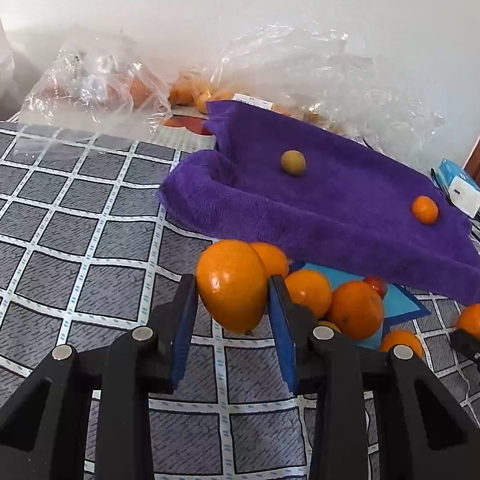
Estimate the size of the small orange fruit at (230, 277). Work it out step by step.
Actual span ≈ 4.0 cm
Endpoints: (213, 244), (255, 327)
Apparent span = √((255 - 213)² + (327 - 244)²) = 93 px
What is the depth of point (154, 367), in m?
0.066
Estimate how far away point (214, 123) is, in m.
0.251
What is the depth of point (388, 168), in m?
0.345
